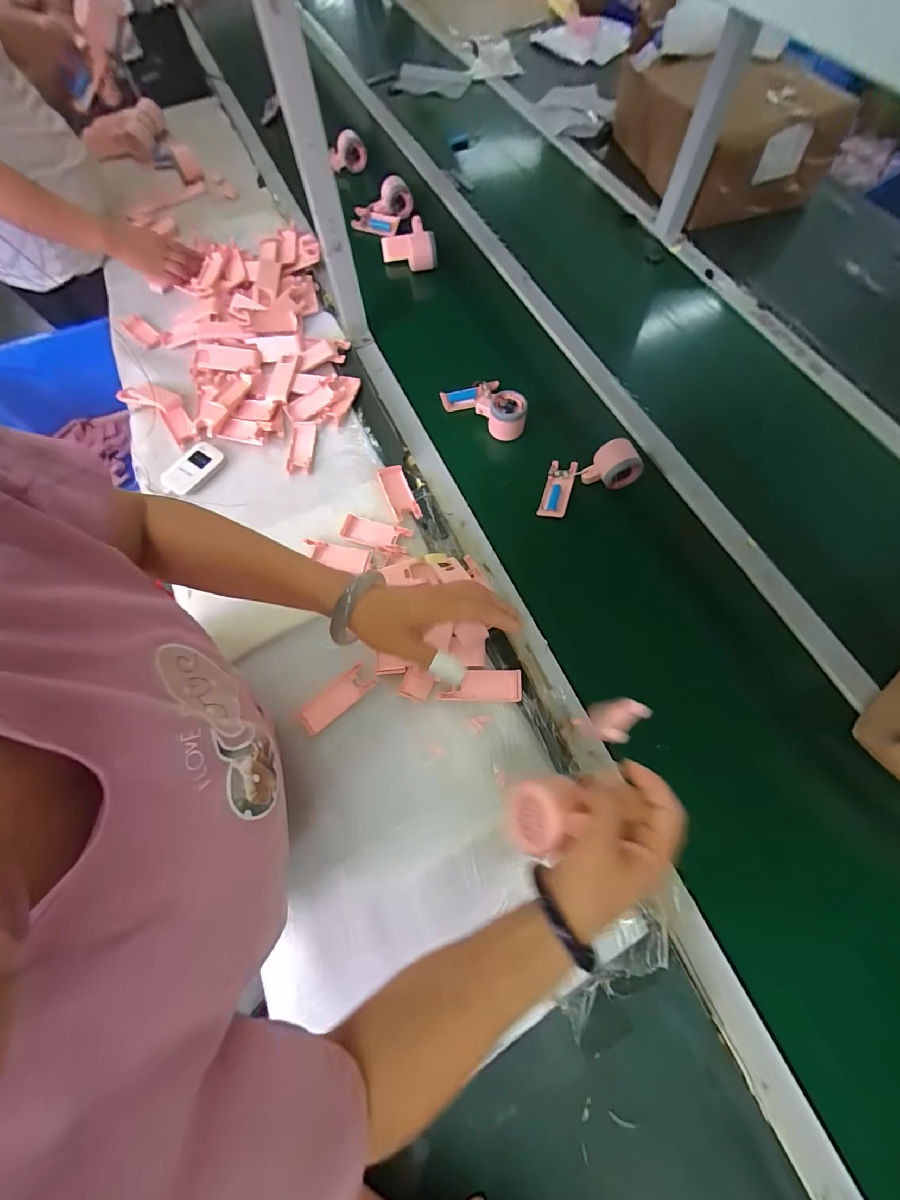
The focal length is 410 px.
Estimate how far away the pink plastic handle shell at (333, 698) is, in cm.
53.1
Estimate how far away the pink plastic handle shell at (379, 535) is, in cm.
60.9
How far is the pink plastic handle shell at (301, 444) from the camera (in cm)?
68.2
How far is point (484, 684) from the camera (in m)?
0.521
